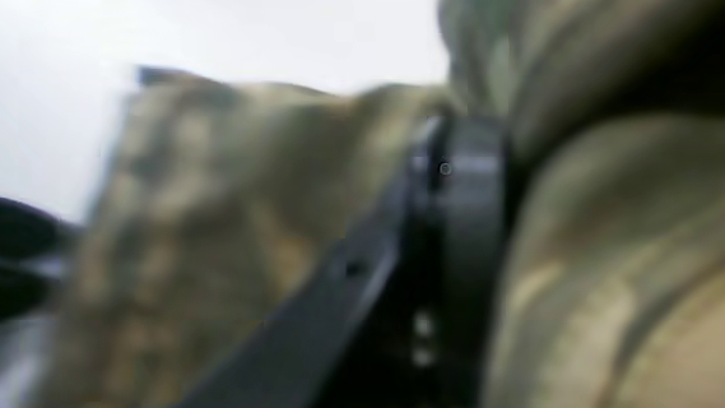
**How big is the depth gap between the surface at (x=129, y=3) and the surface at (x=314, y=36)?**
0.069 m

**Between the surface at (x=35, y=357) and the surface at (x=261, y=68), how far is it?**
0.178 m

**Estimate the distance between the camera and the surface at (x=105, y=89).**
0.426 m

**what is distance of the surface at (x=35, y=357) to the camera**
0.376 m

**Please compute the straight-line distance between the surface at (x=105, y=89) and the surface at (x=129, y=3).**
0.057 m

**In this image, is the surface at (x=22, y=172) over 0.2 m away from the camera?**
yes

